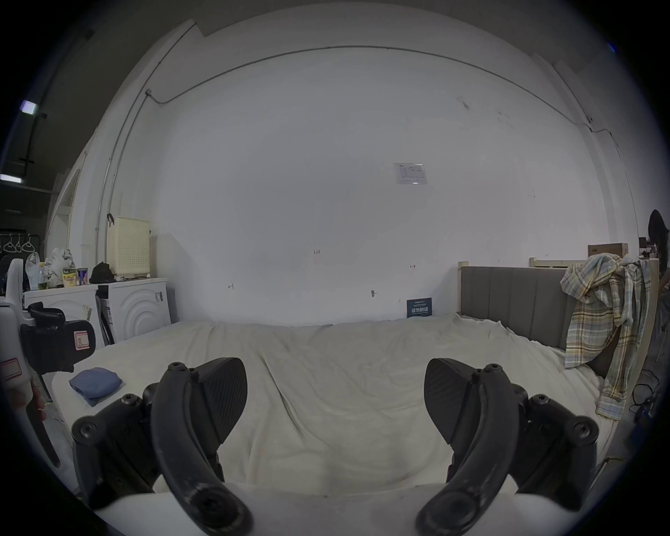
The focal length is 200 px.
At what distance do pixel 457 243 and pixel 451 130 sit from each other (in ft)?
3.096

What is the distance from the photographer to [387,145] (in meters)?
1.210

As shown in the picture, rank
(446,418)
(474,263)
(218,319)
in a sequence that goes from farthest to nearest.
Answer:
(218,319) → (474,263) → (446,418)

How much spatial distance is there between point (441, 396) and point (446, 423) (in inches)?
0.62

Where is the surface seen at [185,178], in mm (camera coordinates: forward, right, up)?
(1315, -1323, 793)

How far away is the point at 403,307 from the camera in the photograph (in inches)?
47.96

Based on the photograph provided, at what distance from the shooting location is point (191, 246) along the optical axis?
1.316m

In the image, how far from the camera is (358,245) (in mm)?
1236

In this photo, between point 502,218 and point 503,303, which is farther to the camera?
point 502,218

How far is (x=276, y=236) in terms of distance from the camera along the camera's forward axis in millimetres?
1269

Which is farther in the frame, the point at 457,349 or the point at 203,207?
the point at 203,207

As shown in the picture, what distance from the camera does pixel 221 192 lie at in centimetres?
129.4

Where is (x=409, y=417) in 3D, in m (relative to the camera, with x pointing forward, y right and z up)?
(0.357, 0.176, -0.349)

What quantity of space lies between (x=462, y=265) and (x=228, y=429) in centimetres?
137.0

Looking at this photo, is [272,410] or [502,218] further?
[502,218]

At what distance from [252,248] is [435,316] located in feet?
4.175

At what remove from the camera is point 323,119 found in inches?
48.69

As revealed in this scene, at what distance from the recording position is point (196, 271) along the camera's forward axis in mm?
1315

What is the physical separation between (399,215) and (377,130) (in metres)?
0.672

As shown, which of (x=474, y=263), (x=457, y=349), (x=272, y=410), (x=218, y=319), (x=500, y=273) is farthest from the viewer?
(x=218, y=319)

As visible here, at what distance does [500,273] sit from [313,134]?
1.464 metres

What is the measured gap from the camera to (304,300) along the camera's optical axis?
1255 mm

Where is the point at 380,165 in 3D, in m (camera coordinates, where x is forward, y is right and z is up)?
(1.217, 0.314, 0.699)
